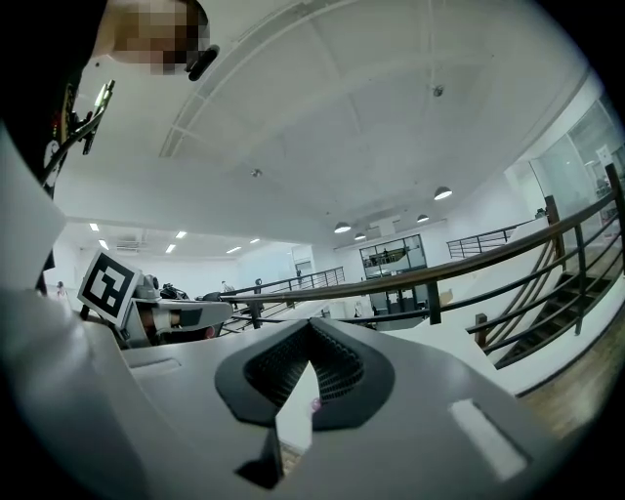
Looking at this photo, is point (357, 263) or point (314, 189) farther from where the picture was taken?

The more distant is point (357, 263).

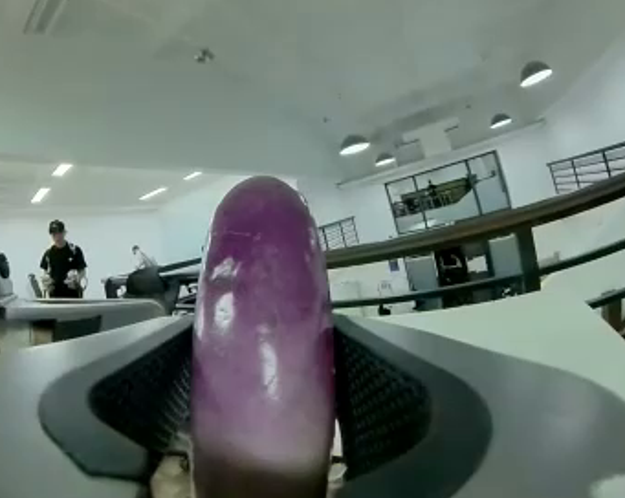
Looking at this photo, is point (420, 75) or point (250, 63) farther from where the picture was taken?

The more distant is point (420, 75).

